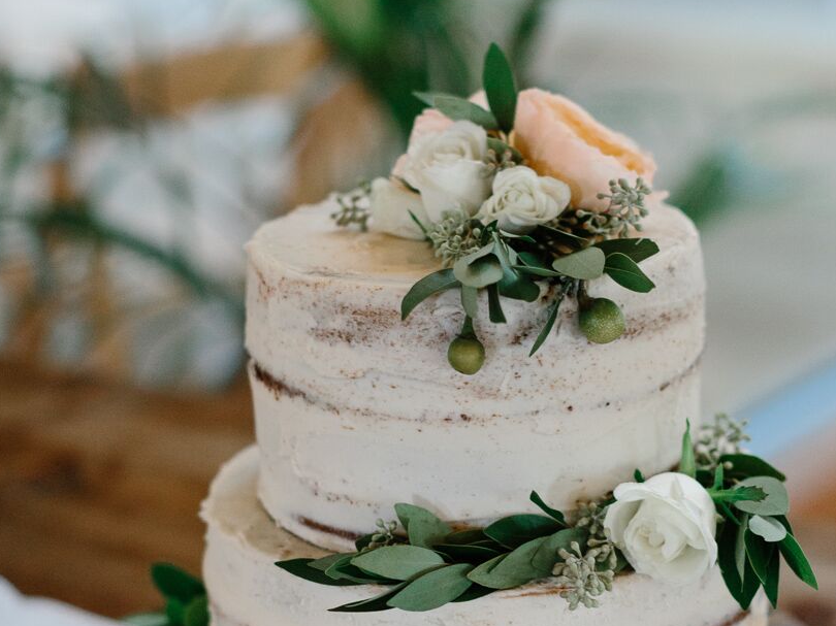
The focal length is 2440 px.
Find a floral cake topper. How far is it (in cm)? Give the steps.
Location: (515, 207)
Opposite edges: (399, 161), (650, 279)
Size in the image = √((650 - 399)² + (279 - 161)²) = 277 px
True size ≈ 11.3 cm
Depth = focal length × true size / size in the image = 2440 × 11.3 / 277 = 99.5 cm
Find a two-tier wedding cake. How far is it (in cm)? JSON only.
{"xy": [488, 484], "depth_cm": 100.0}
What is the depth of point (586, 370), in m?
0.99
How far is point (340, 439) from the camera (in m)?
1.01
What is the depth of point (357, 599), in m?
1.01
